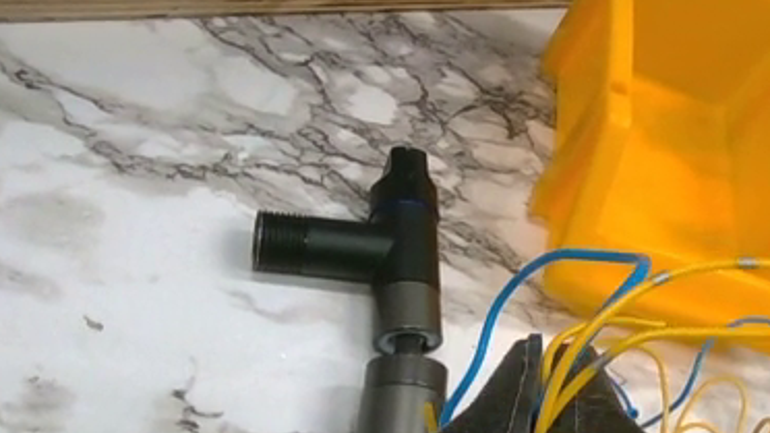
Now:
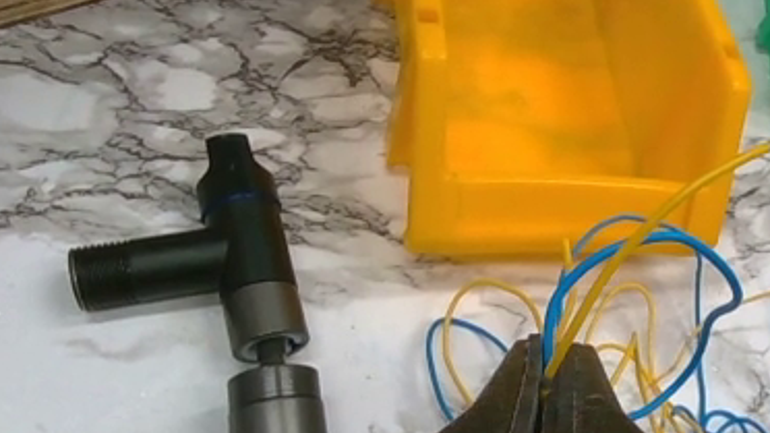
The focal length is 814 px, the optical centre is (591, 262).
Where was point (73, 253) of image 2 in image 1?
[262, 214]
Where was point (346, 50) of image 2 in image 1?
[510, 107]
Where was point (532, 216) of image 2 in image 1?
[659, 286]
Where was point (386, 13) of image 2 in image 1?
[548, 85]
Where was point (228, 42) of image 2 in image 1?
[414, 74]
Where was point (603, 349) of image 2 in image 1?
[694, 425]
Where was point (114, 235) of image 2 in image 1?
[290, 210]
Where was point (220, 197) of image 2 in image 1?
[391, 200]
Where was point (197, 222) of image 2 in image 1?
[362, 218]
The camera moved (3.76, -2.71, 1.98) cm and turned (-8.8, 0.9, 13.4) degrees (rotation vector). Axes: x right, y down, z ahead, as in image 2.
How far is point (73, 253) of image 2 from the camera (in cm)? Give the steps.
Match in image 1: (262, 214)
Lens distortion: small
Corrected for the turn = (262, 214) rotated by (8.8, -0.9, -13.4) degrees = (226, 168)
Disparity in x = 226 − 73 = 153 px
Pixels from centre = 226 − 591 = -365 px
Depth = (focal length × move right − pixels from centre × move ahead) ÷ disparity = (814 × 3.76 − (-365) × 1.98) ÷ 153 = (3060.64 − (-722.7)) ÷ 153 = 3783.34 ÷ 153 = 24.7 cm
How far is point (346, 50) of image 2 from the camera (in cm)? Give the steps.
Match in image 1: (510, 107)
Lens distortion: small
Corrected for the turn = (510, 107) rotated by (8.8, -0.9, -13.4) degrees = (443, -1)
Disparity in x = 443 − 346 = 97 px
Pixels from centre = 443 − 591 = -148 px
Depth = (focal length × move right − pixels from centre × move ahead) ÷ disparity = (814 × 3.76 − (-148) × 1.98) ÷ 97 = (3060.64 − (-293.04)) ÷ 97 = 3353.68 ÷ 97 = 34.6 cm
